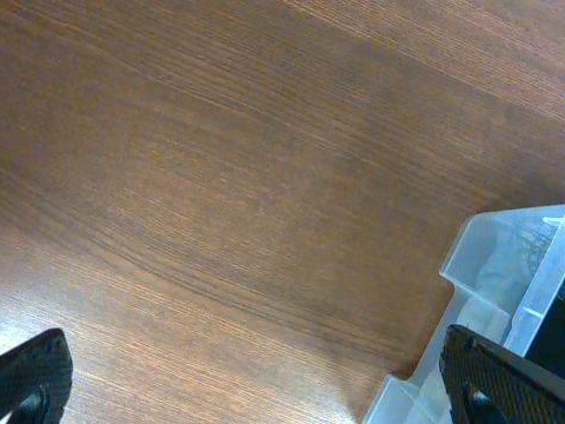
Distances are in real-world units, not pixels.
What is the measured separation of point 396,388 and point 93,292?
11.41 inches

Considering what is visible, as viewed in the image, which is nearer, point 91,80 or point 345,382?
point 91,80

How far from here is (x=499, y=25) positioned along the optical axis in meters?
0.360

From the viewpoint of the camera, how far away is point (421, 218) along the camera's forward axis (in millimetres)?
359

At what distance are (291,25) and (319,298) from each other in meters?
0.248

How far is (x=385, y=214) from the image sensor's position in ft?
1.167

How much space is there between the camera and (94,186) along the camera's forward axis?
0.331m

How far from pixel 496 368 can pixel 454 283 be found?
302 mm

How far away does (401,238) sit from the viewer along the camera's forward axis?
358 mm

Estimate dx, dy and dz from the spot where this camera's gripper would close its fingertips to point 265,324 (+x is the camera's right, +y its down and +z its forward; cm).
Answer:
(-0.9, 6.9, 25.4)

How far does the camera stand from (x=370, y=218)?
355 millimetres

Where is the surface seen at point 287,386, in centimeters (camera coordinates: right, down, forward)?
(0.5, 16.2, 35.3)

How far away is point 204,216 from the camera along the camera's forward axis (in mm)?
341

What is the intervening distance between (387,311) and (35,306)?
1.053 ft

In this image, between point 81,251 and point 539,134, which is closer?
point 81,251

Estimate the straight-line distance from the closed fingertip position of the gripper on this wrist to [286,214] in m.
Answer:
0.255

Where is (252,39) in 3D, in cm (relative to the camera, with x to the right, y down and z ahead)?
(-2.7, -15.4, 34.0)

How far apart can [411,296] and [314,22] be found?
264 millimetres

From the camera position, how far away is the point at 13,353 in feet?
0.243

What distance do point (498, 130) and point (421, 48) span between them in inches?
4.05

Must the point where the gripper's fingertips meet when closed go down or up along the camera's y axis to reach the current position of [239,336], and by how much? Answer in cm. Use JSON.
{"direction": "down", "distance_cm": 7.9}

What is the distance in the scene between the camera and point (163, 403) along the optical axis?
34.3 cm

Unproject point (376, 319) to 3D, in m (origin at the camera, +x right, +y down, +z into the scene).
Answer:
(0.086, 0.099, 0.358)

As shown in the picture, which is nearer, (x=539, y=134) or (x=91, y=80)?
(x=91, y=80)

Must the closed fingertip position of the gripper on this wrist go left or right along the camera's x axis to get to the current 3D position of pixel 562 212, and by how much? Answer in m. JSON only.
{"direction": "right", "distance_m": 0.175}
